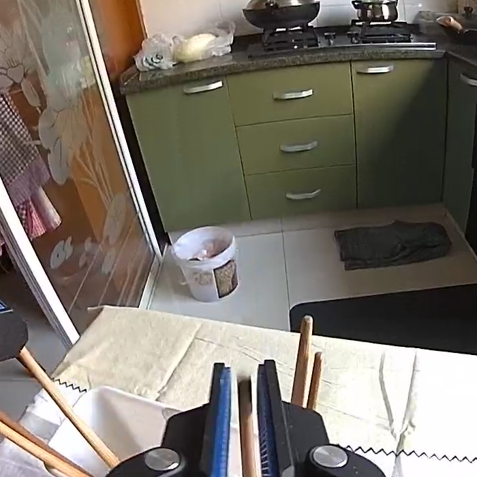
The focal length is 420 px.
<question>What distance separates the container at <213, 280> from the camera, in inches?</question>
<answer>~61.3 in</answer>
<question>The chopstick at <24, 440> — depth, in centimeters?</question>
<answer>~17.8 cm</answer>
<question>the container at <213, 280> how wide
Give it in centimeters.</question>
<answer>~21.5 cm</answer>
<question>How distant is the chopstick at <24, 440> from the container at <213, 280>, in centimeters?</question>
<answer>~138.1 cm</answer>
